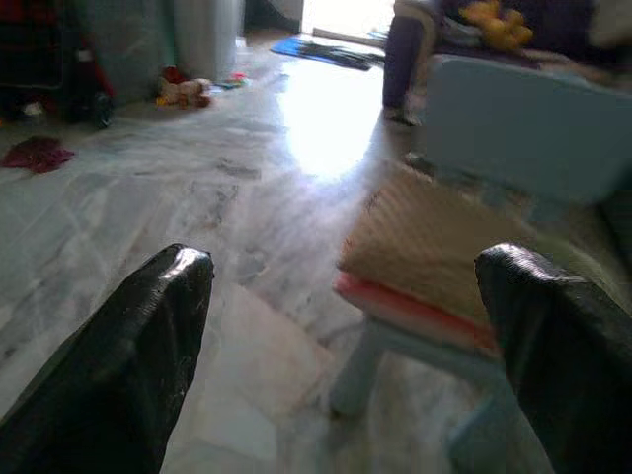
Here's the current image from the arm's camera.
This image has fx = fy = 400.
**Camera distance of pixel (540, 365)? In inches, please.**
3.0 in.

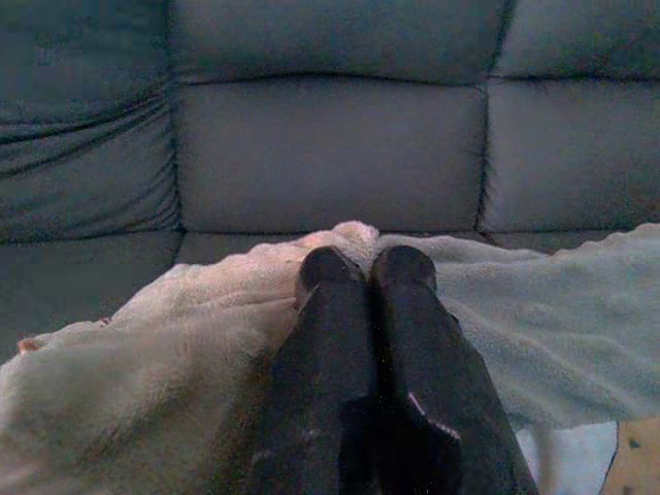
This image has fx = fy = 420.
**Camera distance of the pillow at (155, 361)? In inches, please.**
2.8 in.

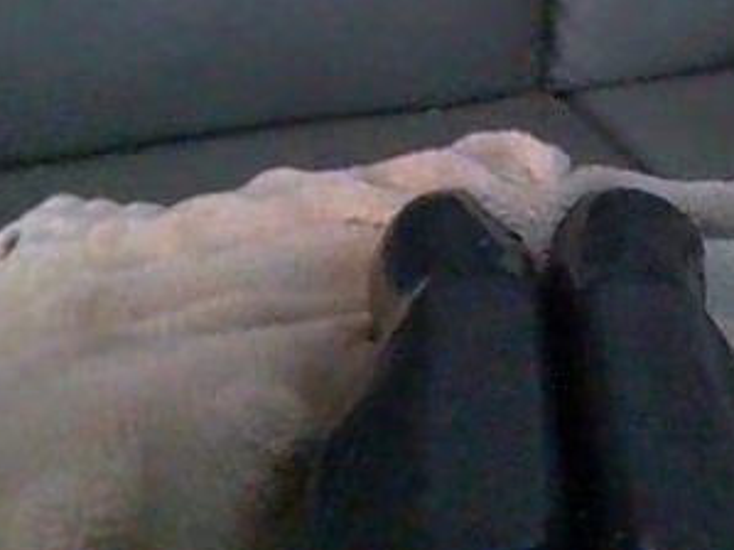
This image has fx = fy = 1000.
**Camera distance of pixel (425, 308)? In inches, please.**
3.0 in.

